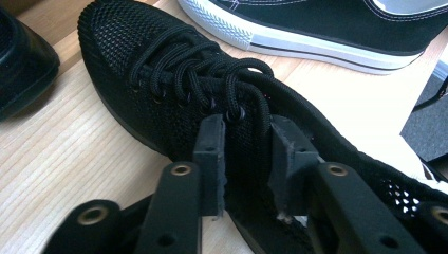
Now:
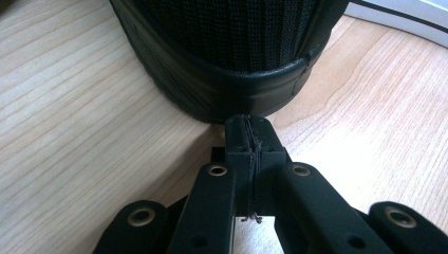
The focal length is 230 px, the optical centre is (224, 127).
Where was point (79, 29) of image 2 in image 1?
[97, 96]
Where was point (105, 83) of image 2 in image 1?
[117, 128]
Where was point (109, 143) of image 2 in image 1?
[124, 163]
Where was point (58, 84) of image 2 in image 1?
[91, 132]
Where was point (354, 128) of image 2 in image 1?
hidden
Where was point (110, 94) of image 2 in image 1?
[121, 134]
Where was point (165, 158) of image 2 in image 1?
[156, 168]
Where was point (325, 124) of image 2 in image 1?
hidden
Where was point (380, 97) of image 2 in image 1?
hidden
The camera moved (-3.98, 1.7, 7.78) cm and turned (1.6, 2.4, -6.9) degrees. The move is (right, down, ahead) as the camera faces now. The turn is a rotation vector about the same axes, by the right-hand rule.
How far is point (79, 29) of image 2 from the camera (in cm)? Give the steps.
In image 1: (97, 96)
Lens distortion: small
With the camera's turn undone = (97, 96) rotated by (-1.6, -2.4, 6.9) degrees = (89, 86)
Shift in y = 86 - 29 = 57 px
Pixels from centre = 86 - 127 = -41 px
Depth = (focal length * move down - pixels from centre * move ahead) / shift = (230 * 1.7 - (-41) * 7.78) / 57 = (391 - (-318.98)) / 57 = 709.98 / 57 = 12.5 cm
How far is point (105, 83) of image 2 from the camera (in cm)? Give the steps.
In image 1: (117, 128)
Lens distortion: small
With the camera's turn undone = (117, 128) rotated by (-1.6, -2.4, 6.9) degrees = (105, 121)
Shift in y = 121 - 83 = 38 px
Pixels from centre = 121 - 127 = -6 px
Depth = (focal length * move down - pixels from centre * move ahead) / shift = (230 * 1.7 - (-6) * 7.78) / 38 = (391 - (-46.68)) / 38 = 437.68 / 38 = 11.5 cm
